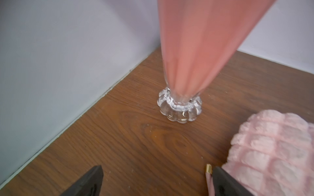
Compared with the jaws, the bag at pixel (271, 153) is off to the right.
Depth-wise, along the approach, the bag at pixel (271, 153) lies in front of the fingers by 2.9 cm.
